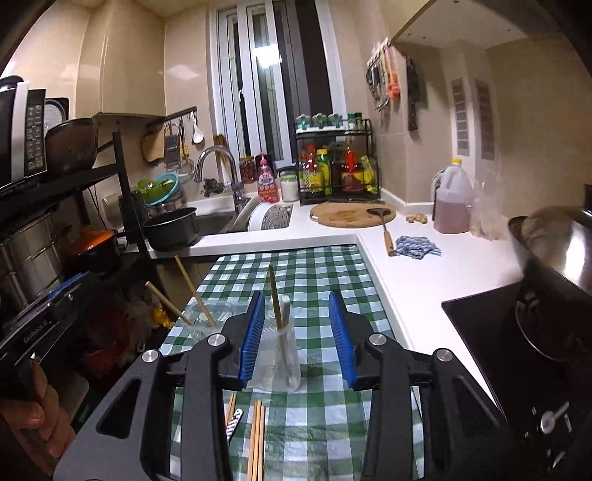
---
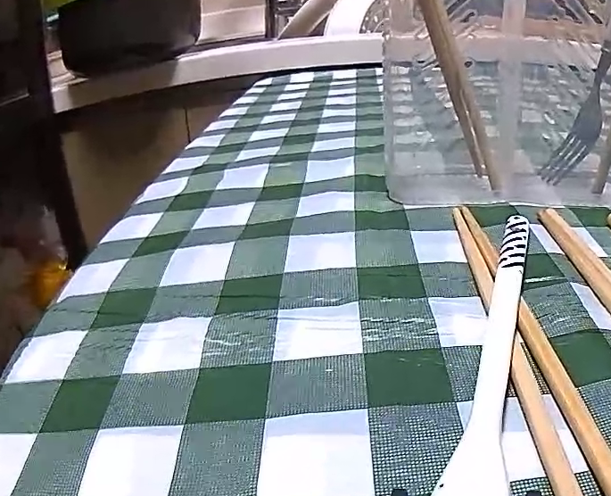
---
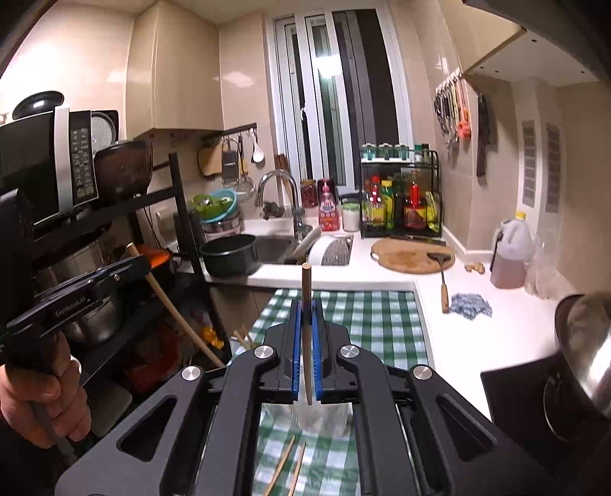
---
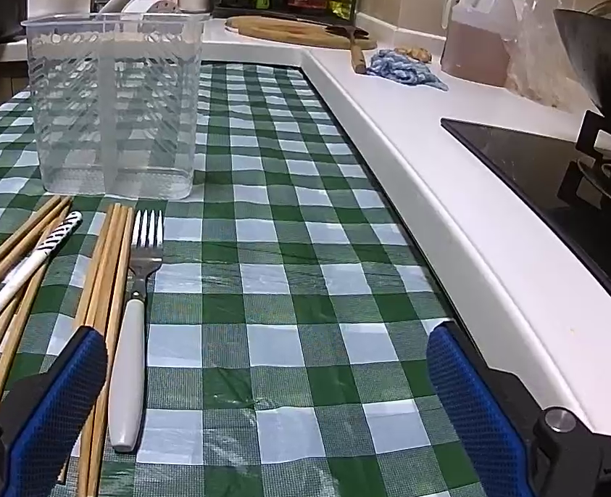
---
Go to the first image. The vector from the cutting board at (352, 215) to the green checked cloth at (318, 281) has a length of 0.358 metres.
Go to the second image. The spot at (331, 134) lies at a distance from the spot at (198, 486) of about 0.344 metres.
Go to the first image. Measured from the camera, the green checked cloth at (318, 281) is 0.590 metres away.
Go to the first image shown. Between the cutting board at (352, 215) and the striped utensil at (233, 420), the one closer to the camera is the striped utensil.
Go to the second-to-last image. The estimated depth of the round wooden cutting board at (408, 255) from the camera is 0.836 metres.
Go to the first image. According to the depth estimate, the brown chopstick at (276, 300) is 0.231 metres from the camera.
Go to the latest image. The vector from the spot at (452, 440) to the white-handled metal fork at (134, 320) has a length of 0.189 metres.
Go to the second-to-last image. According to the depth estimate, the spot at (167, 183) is 1.083 metres from the camera.
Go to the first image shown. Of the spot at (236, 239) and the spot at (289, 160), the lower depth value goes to the spot at (236, 239).
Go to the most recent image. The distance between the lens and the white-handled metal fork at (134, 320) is 0.241 metres.
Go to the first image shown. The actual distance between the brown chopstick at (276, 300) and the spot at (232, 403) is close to 0.218 metres.
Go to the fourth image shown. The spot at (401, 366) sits 0.255 metres from the camera.
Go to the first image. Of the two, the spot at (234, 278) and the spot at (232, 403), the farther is the spot at (234, 278).
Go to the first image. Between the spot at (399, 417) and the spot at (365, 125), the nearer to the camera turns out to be the spot at (399, 417).
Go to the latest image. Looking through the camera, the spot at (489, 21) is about 0.727 metres away.
